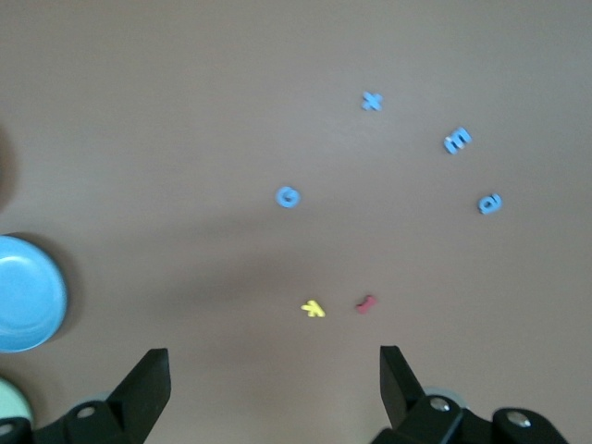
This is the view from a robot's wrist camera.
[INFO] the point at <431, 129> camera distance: 54.4 cm
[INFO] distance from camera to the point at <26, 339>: 60.2 cm
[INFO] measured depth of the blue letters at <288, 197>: 56.6 cm
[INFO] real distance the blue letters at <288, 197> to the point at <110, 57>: 34.4 cm
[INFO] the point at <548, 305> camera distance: 58.5 cm
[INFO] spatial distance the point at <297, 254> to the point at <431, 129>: 28.5 cm
